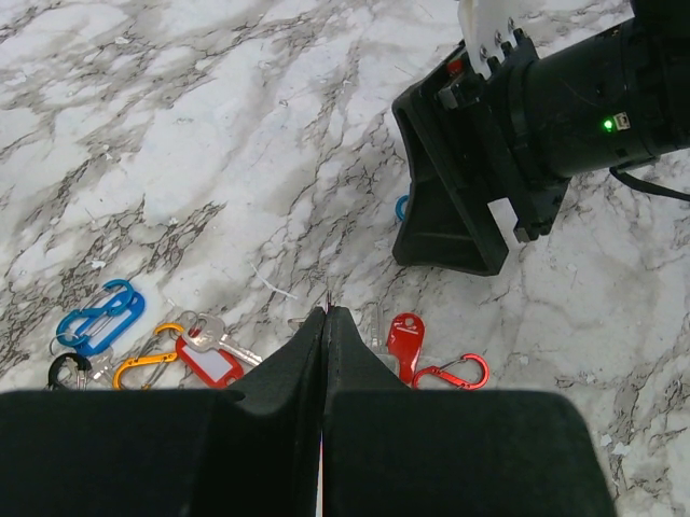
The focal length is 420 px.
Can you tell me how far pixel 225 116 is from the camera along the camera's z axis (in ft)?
1.092

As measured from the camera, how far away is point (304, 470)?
0.062 meters

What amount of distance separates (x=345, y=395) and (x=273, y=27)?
0.412 metres

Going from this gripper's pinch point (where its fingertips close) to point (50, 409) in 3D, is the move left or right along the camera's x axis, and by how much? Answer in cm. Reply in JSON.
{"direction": "left", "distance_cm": 1.6}

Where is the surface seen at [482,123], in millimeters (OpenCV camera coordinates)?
(58, -62, 184)

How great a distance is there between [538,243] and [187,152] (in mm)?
272

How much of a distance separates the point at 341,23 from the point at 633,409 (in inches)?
15.20

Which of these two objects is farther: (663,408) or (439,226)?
(663,408)

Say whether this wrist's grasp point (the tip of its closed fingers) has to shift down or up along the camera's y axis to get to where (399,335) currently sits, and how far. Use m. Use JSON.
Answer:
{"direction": "down", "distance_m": 0.028}

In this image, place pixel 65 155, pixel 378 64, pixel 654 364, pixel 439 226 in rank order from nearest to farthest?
pixel 439 226 → pixel 654 364 → pixel 65 155 → pixel 378 64

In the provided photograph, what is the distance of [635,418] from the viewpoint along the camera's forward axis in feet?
0.888

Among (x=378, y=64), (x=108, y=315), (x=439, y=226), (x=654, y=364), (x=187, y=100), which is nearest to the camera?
(x=439, y=226)

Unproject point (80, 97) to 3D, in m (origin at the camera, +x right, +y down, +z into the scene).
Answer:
(-0.211, -0.131, 0.329)

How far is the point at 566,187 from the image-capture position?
0.224m

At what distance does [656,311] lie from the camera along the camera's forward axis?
0.985 feet

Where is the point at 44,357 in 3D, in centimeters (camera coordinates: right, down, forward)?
(-18.5, 5.6, 25.4)

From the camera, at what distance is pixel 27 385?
248 millimetres

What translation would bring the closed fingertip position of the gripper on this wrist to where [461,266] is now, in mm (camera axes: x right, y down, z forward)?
(70, -17, 86)

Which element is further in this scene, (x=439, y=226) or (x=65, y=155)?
(x=65, y=155)

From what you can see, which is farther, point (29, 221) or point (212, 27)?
point (212, 27)

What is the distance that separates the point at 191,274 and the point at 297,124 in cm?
14.5

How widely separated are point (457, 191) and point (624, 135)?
0.225ft

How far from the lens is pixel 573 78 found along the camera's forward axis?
0.171 m

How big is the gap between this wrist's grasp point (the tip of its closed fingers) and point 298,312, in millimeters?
132

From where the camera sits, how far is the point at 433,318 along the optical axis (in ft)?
0.934

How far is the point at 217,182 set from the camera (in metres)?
0.310

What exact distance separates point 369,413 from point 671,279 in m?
0.367
